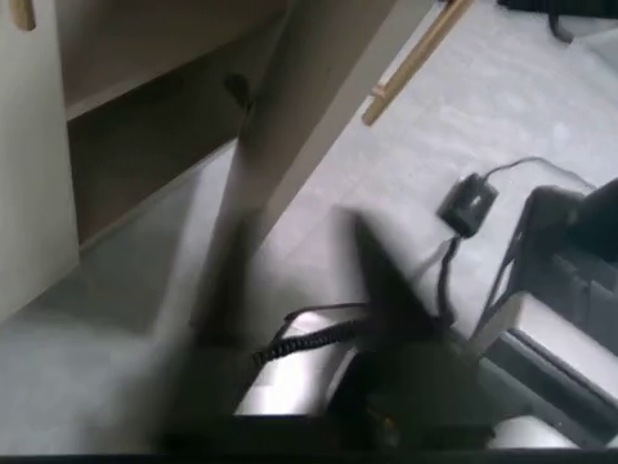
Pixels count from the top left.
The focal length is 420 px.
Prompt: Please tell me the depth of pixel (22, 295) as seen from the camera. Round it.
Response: Approximately 49 cm.

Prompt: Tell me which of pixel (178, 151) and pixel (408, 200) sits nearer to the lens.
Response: Pixel (178, 151).

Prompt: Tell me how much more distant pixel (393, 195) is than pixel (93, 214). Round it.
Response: Approximately 48 cm.

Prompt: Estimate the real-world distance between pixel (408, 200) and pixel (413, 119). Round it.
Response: Approximately 30 cm.

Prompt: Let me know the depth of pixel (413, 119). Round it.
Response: Approximately 125 cm.

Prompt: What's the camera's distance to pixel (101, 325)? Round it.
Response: Approximately 64 cm.

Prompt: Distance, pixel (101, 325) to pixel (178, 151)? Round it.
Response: Approximately 31 cm.

